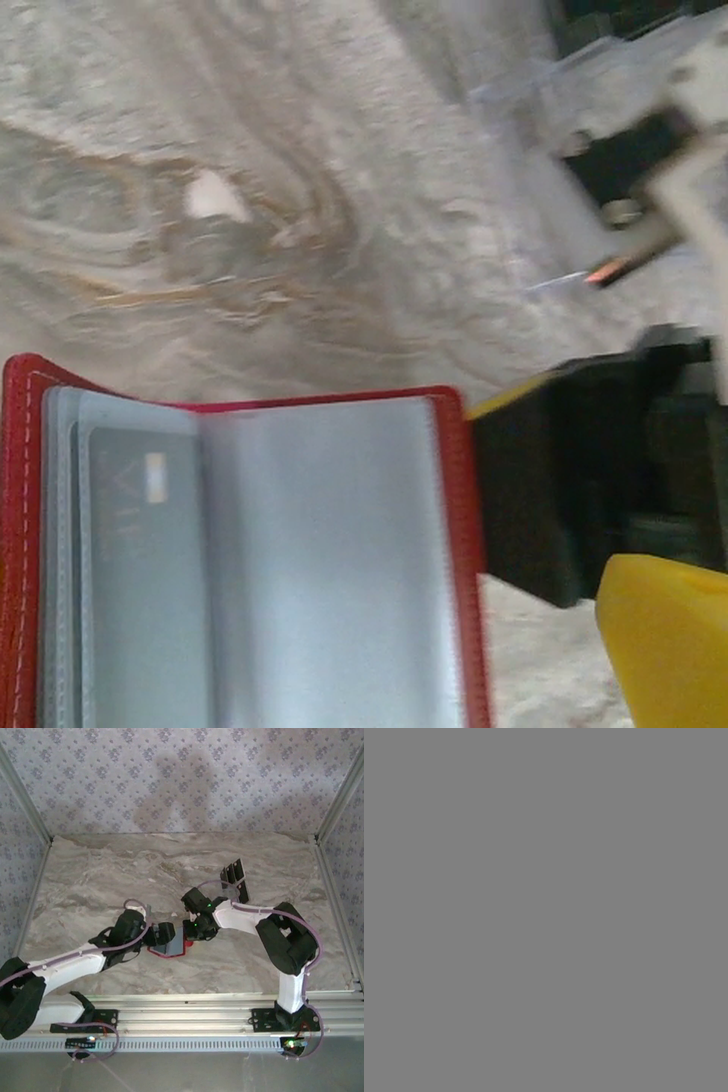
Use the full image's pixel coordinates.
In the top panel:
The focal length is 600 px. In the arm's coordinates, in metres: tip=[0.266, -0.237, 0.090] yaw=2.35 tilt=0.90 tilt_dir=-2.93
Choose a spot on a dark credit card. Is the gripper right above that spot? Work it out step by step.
Dark credit card: pixel (126, 593)
Where the gripper would land: (164, 570)
Gap right in the picture ≈ -0.011 m
Gap up in the picture ≈ -0.004 m
Picture right, in the arm's axes = (cos(yaw), sin(yaw)) = (cos(2.35), sin(2.35)) = (-0.703, 0.711)
Picture up, in the arm's axes = (-sin(yaw), cos(yaw)) = (-0.711, -0.703)
Move = gap right × picture right + gap up × picture up = -0.011 × (-0.703, 0.711) + (-0.004) × (-0.711, -0.703) = (0.011, -0.005) m
Target = tip + move = (0.266, -0.237) + (0.011, -0.005) = (0.277, -0.242) m
Distance to move = √(0.011² + (-0.005)²) = 0.012 m
Lined up (within 0.02 m)? 0.012 < 0.02, so yes
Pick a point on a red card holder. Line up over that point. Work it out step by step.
Red card holder: pixel (241, 577)
Where the gripper would land: (164, 570)
Gap right in the picture ≈ 0.026 m
Gap up in the picture ≈ -0.002 m
Picture right, in the arm's axes = (cos(yaw), sin(yaw)) = (cos(2.35), sin(2.35)) = (-0.703, 0.711)
Picture up, in the arm's axes = (-sin(yaw), cos(yaw)) = (-0.711, -0.703)
Move = gap right × picture right + gap up × picture up = 0.026 × (-0.703, 0.711) + (-0.002) × (-0.711, -0.703) = (-0.017, 0.020) m
Target = tip + move = (0.266, -0.237) + (-0.017, 0.020) = (0.249, -0.217) m
Distance to move = √((-0.017)² + 0.020²) = 0.026 m
Lined up before the move (within 0.02 m)? 0.026 ≥ 0.02, so no
